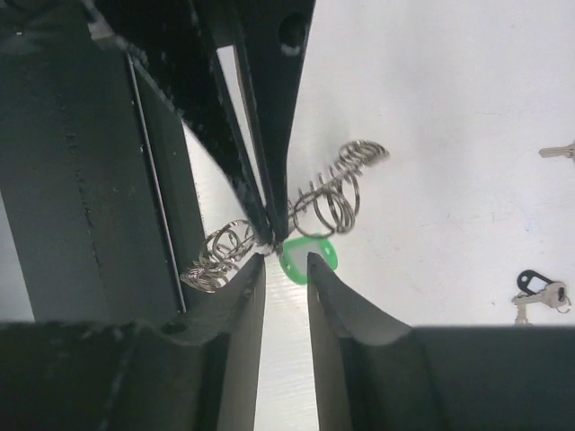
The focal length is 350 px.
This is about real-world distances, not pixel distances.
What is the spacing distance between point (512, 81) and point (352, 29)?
152mm

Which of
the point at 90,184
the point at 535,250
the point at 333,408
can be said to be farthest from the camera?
the point at 535,250

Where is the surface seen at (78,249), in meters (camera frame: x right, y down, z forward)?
(-0.189, 0.026, 0.313)

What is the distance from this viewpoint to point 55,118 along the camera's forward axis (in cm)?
29.9

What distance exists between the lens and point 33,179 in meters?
0.304

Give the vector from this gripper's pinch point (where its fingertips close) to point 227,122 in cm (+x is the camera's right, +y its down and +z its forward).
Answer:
(-1.6, -4.5, -5.0)

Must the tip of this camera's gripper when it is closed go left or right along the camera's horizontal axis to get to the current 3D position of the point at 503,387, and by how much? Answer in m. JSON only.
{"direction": "right", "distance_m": 0.020}

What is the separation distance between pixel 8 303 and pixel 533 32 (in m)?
0.531

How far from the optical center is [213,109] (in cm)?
9.5

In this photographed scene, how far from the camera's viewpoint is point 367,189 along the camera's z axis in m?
0.320

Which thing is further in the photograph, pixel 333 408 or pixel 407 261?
pixel 407 261

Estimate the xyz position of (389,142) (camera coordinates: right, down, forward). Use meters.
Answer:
(0.091, -0.070, 0.316)

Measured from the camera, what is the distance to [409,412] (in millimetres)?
38

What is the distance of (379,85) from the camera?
0.310 meters

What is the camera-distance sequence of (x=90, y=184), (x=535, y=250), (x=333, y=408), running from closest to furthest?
(x=333, y=408), (x=90, y=184), (x=535, y=250)

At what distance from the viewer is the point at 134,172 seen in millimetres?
308

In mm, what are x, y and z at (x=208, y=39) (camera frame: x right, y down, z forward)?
(-19, -43, 83)

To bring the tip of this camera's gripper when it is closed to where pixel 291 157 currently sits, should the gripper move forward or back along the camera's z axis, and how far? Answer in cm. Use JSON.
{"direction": "forward", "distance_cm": 16.4}

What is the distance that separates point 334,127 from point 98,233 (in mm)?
232

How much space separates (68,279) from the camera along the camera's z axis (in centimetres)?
31.5

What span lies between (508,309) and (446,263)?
8.0 cm

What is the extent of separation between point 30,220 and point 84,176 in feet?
0.208

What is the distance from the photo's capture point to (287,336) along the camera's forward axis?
335mm

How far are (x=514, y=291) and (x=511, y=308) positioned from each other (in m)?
0.017

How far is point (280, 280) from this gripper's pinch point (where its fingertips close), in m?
0.183

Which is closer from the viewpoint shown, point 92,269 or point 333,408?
point 333,408

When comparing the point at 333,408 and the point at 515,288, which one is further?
the point at 515,288
